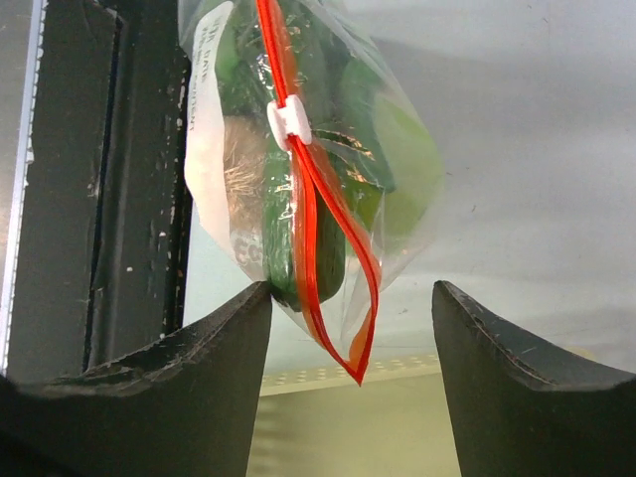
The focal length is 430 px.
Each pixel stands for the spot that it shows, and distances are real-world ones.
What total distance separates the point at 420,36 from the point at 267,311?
33.7 cm

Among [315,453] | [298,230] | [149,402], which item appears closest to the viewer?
[149,402]

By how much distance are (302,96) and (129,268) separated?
282 millimetres

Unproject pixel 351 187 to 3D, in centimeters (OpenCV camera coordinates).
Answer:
(1.1, -1.6, 13.6)

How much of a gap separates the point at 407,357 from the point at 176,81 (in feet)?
1.010

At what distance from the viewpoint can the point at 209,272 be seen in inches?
14.46

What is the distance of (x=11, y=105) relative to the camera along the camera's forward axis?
37.2cm

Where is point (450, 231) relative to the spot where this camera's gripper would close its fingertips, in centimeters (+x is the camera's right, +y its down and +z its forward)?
(10.5, -2.4, 22.0)

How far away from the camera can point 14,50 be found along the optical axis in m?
0.375

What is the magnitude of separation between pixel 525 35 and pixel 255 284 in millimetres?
382

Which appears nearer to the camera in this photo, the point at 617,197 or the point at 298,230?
the point at 298,230

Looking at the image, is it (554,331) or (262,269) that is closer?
(262,269)

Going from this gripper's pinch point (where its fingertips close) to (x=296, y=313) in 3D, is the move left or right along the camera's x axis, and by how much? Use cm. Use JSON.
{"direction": "left", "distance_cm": 1.9}

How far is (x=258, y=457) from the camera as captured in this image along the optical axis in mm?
356

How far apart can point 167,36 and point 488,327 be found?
0.382m

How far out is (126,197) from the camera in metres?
0.367

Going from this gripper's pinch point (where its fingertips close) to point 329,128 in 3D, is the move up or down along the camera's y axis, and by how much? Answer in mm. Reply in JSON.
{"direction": "up", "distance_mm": 53}

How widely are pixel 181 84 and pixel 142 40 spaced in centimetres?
5.0

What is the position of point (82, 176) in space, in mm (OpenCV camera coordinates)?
(-192, -51, 366)

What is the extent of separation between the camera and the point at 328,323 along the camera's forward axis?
0.472ft

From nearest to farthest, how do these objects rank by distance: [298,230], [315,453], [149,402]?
[149,402] < [298,230] < [315,453]

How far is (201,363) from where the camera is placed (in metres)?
0.082

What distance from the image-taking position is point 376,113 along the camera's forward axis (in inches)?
6.02

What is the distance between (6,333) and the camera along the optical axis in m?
0.361

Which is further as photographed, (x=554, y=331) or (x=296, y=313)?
(x=554, y=331)

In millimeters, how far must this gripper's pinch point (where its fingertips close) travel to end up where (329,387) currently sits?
236

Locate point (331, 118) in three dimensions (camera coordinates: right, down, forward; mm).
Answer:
(5, -39, 141)
